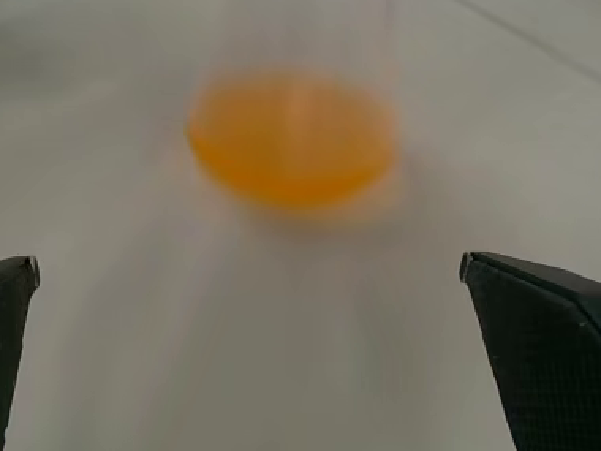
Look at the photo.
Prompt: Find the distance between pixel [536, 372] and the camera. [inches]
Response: about 3.3 inches

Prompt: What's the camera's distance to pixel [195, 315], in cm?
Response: about 19.4 centimetres

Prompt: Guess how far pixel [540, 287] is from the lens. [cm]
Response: about 8.4 centimetres

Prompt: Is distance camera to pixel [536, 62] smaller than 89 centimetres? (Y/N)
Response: Y

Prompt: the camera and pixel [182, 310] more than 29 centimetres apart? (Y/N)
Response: N

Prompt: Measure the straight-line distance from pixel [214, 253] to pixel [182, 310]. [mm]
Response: about 29 millimetres

